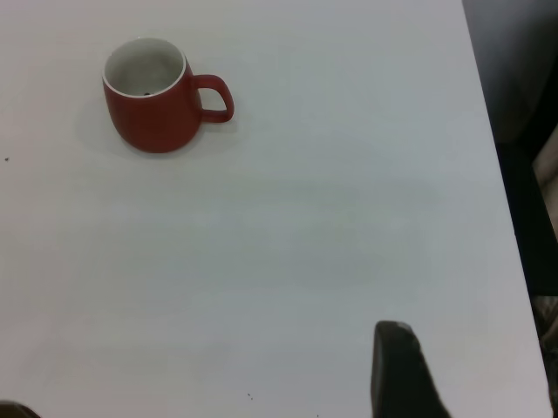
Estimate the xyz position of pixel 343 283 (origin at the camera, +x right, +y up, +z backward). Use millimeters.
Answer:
(64, -66, -495)

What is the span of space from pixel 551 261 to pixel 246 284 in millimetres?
383

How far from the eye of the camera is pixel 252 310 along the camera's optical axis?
483 millimetres

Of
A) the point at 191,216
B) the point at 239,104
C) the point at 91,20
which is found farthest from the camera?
the point at 91,20

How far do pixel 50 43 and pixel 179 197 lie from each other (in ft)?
0.91

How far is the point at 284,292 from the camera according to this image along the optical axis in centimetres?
49.2

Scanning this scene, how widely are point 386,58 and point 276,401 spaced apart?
40.8 cm

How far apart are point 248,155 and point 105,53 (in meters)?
0.23

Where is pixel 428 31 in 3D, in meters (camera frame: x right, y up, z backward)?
(0.187, 0.221, -0.649)

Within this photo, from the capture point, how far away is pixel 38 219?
0.53 meters

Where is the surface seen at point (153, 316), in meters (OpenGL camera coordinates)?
(-0.110, -0.094, -0.482)

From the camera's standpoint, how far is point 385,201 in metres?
0.54

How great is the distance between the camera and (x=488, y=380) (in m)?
0.45

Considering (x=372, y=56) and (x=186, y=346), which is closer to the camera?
(x=186, y=346)

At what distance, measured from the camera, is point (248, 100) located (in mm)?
600

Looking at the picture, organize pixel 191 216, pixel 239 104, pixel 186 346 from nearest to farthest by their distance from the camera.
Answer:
pixel 186 346, pixel 191 216, pixel 239 104

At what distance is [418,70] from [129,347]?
0.44 meters

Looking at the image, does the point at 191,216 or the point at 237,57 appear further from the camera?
the point at 237,57

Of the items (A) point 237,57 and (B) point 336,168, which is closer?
(B) point 336,168

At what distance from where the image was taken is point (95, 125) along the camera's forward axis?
585mm

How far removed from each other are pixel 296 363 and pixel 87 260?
8.66 inches

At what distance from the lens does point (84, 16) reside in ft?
2.19

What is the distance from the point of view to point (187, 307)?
48.5cm
